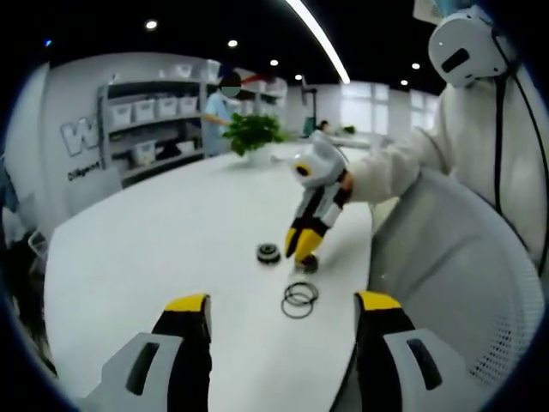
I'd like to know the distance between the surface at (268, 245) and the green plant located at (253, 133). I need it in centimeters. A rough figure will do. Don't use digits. Seventy-two centimetres
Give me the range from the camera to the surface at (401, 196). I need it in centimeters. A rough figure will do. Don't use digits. Thirty-three centimetres
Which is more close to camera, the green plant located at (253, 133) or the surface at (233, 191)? The surface at (233, 191)
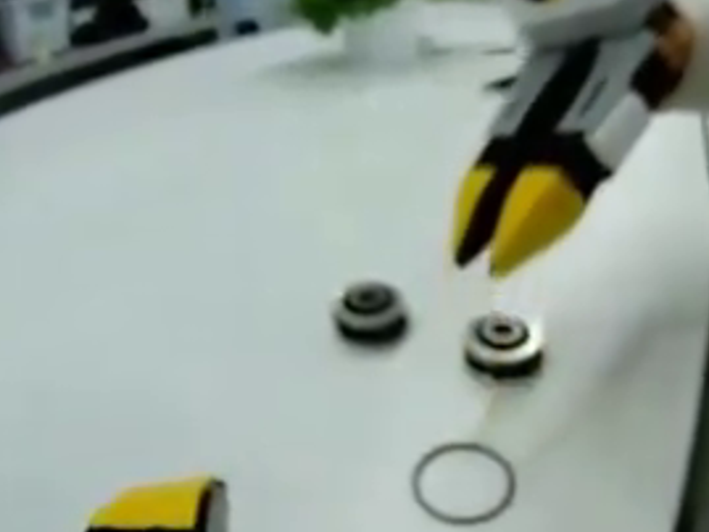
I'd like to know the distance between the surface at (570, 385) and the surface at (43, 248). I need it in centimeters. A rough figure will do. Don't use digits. Forty-four centimetres
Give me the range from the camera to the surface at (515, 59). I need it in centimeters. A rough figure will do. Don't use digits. Ninety-seven centimetres
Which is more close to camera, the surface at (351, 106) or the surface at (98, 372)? The surface at (98, 372)
